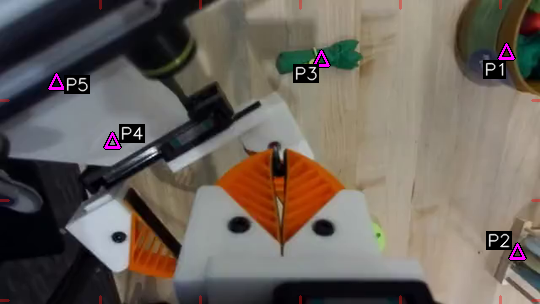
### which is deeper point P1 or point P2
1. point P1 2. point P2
2. point P2

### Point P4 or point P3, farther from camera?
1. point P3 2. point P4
1. point P3

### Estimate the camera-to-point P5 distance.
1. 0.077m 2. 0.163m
1. 0.077m

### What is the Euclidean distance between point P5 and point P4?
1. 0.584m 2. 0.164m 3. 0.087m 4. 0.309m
3. 0.087m

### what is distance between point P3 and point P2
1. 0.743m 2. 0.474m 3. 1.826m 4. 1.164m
2. 0.474m

